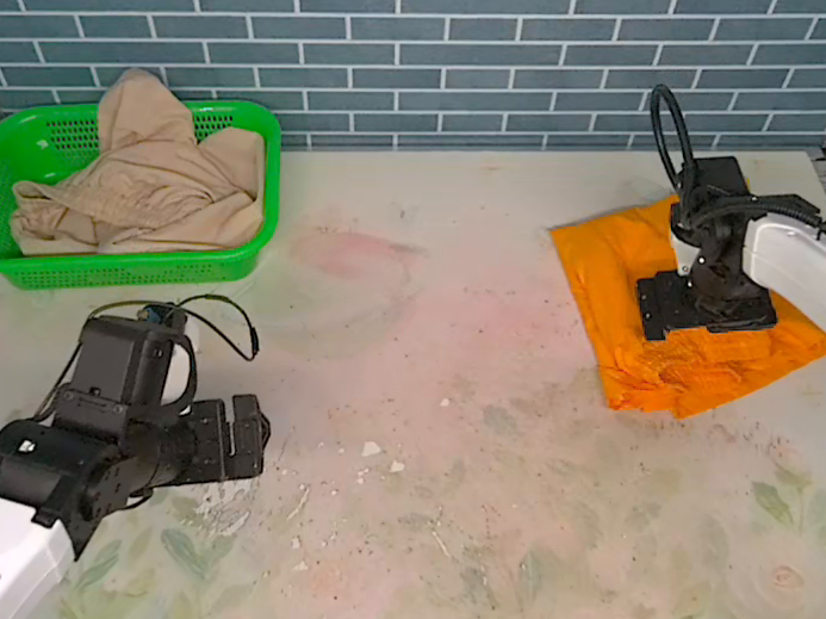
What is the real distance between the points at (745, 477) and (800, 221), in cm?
37.3
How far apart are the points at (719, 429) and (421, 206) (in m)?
0.465
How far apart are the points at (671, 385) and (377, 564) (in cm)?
37.7
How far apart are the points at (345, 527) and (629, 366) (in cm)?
36.2
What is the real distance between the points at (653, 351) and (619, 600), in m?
0.270
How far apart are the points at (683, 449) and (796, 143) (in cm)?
56.8
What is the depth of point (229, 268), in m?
1.058
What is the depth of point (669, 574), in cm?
87.2
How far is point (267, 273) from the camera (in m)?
1.115
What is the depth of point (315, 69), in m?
1.179
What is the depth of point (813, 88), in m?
1.209
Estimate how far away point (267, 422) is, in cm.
78.4
